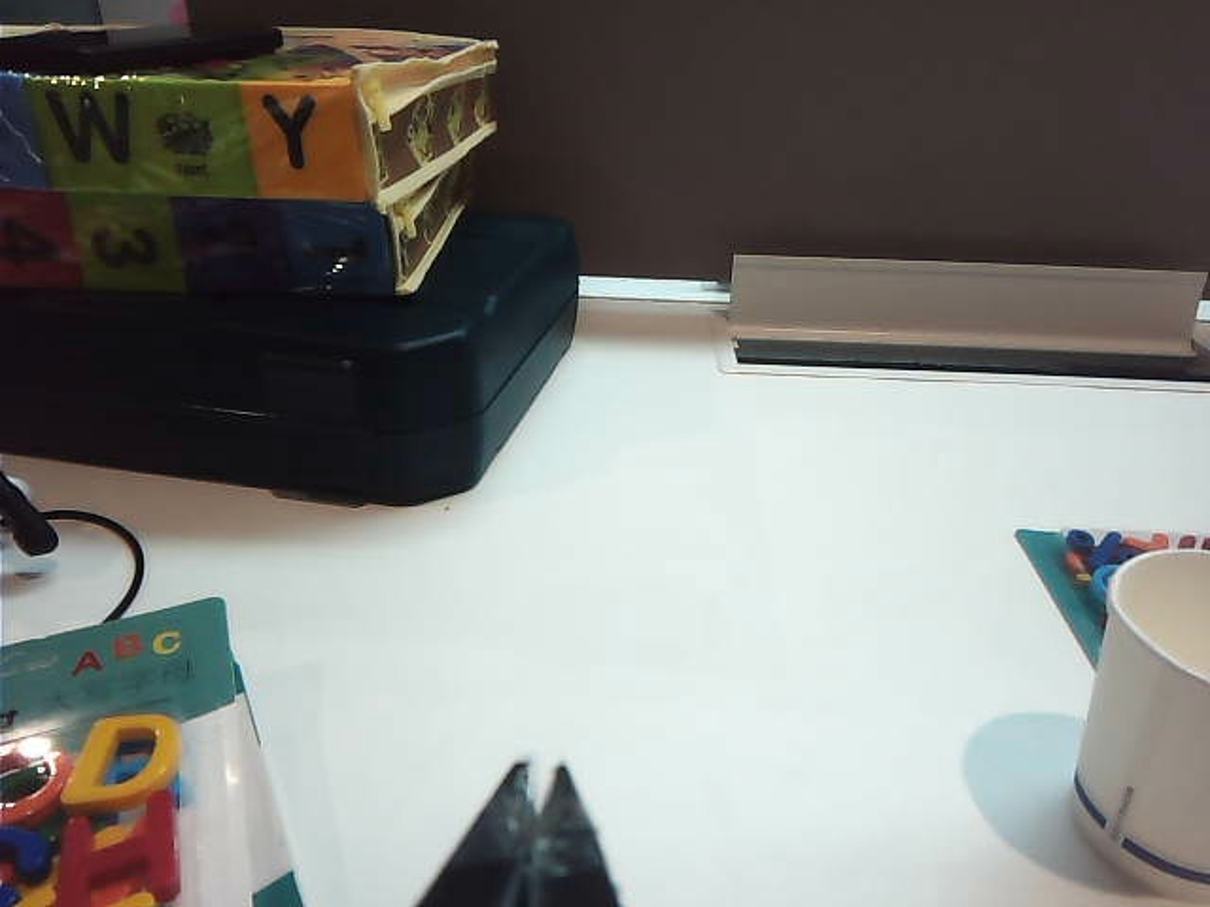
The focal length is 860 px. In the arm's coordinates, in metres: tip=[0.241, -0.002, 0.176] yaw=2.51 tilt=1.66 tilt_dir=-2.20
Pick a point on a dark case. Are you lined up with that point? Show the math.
Dark case: at (305, 388)
Spot straight below the gripper: below the picture
Error right in the picture ≈ -0.145 m
Error up in the picture ≈ 0.315 m
Picture right, in the arm's axes = (cos(yaw), sin(yaw)) = (cos(2.51), sin(2.51)) = (-0.807, 0.590)
Picture up, in the arm's axes = (-sin(yaw), cos(yaw)) = (-0.590, -0.807)
Move = error right * picture right + error up * picture up = -0.145 * (-0.807, 0.590) + 0.315 * (-0.590, -0.807) = (-0.069, -0.340) m
Target = tip + move = (0.241, -0.002) + (-0.069, -0.340) = (0.172, -0.342) m
Length of the move = sqrt((-0.069)^2 + (-0.340)^2) = 0.347 m
Lined up (within 0.02 m)? 0.347 >= 0.02, so no
